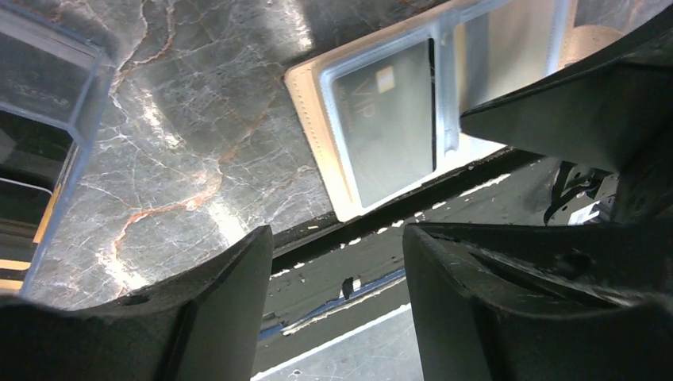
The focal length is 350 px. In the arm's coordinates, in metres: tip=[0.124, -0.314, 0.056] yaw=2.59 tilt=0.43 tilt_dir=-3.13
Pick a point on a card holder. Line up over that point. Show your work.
Card holder: at (317, 128)
Spot straight below the gripper: (303, 171)
Gap right in the image ~ 0.008 m
Gap up in the image ~ 0.026 m
Image right, in the arm's axes = (cos(yaw), sin(yaw)) = (cos(2.59), sin(2.59)) = (-0.852, 0.524)
Image up, in the arm's axes = (-sin(yaw), cos(yaw)) = (-0.524, -0.852)
Move = gap right * image right + gap up * image up = 0.008 * (-0.852, 0.524) + 0.026 * (-0.524, -0.852) = (-0.020, -0.018) m
Goal = tip + move = (0.124, -0.314) + (-0.020, -0.018) = (0.104, -0.332) m
Length of the move = sqrt((-0.020)**2 + (-0.018)**2) = 0.027 m
Lined up before moving (within 0.02 m)? 0.027 >= 0.02, so no
